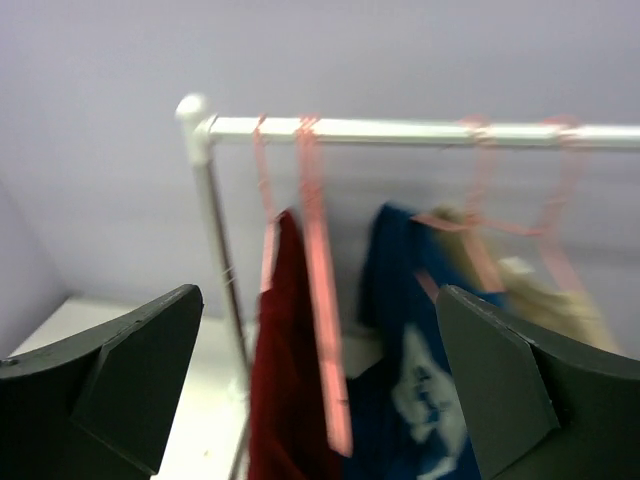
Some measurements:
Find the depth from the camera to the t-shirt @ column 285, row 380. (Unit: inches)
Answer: Approx. 13.8 in
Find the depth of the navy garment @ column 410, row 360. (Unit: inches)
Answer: Approx. 22.9 in
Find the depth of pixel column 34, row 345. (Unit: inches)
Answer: Approx. 31.2 in
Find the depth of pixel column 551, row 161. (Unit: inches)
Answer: Approx. 20.3 in
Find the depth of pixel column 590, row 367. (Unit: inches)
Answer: Approx. 2.7 in
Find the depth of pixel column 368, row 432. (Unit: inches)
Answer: Approx. 22.5 in
